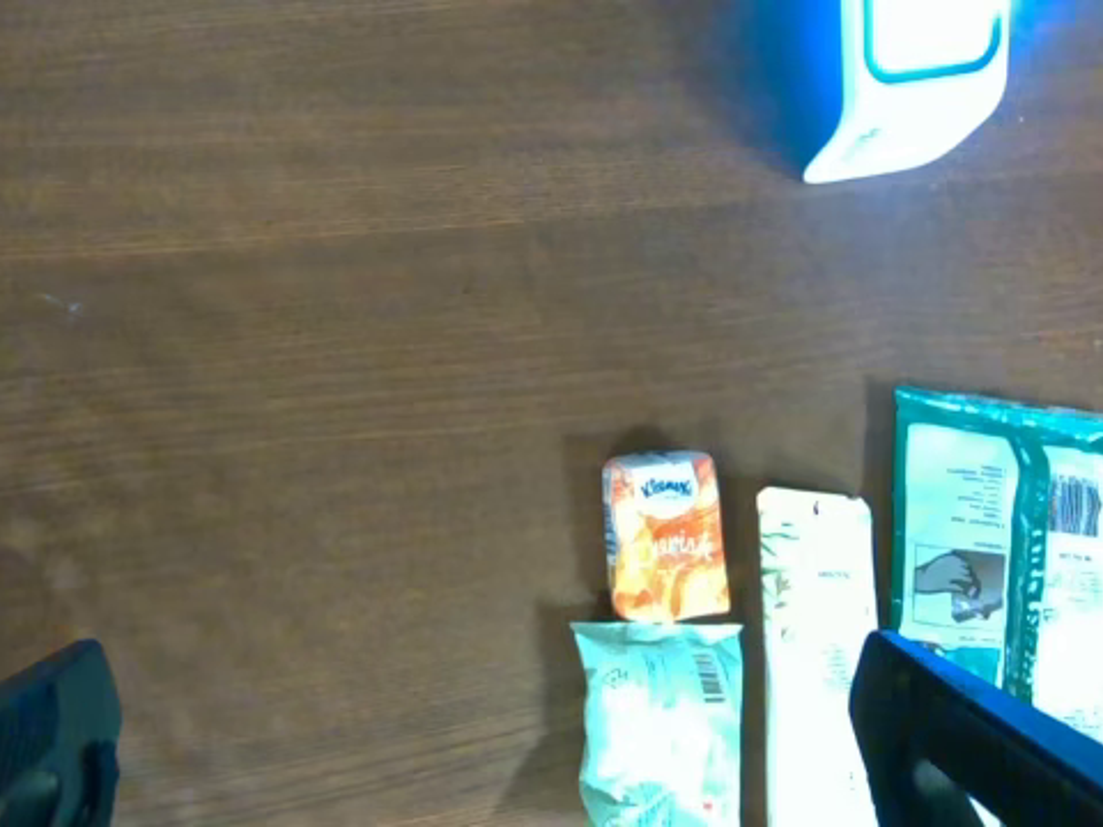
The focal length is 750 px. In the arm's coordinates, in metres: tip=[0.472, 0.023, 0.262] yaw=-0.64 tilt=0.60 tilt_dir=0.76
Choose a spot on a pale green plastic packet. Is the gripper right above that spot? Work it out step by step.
Pale green plastic packet: at (662, 669)
Spot straight below the gripper: (418, 557)
Offset right in the picture ≈ 0.112 m
Offset up in the picture ≈ -0.049 m
Picture right, in the arm's axes = (cos(yaw), sin(yaw)) = (cos(-0.64), sin(-0.64)) = (0.802, -0.597)
Picture up, in the arm's axes = (-sin(yaw), cos(yaw)) = (0.597, 0.802)
Move = offset right × picture right + offset up × picture up = 0.112 × (0.802, -0.597) + (-0.049) × (0.597, 0.802) = (0.061, -0.106) m
Goal = tip + move = (0.472, 0.023) + (0.061, -0.106) = (0.533, -0.083) m
Length of the move = √(0.061² + (-0.106)²) = 0.122 m
Lined up (within 0.02 m)? 0.122 ≥ 0.02, so no
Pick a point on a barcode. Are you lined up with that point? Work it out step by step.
Barcode: at (1071, 492)
Spot straight below the gripper: (418, 557)
Offset right in the picture ≈ 0.344 m
Offset up in the picture ≈ 0.037 m
Picture right, in the arm's axes = (cos(yaw), sin(yaw)) = (cos(-0.64), sin(-0.64)) = (0.802, -0.597)
Picture up, in the arm's axes = (-sin(yaw), cos(yaw)) = (0.597, 0.802)
Move = offset right × picture right + offset up × picture up = 0.344 × (0.802, -0.597) + 0.037 × (0.597, 0.802) = (0.298, -0.176) m
Goal = tip + move = (0.472, 0.023) + (0.298, -0.176) = (0.770, -0.153) m
Length of the move = √(0.298² + (-0.176)²) = 0.346 m
Lined up (within 0.02 m)? 0.346 ≥ 0.02, so no
